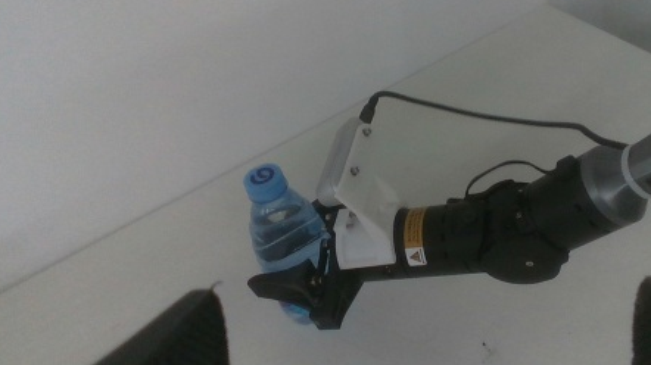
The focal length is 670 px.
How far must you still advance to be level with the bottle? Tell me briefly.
14.4 inches more.
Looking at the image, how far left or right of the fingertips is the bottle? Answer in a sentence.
It comes to 3.9 inches left.
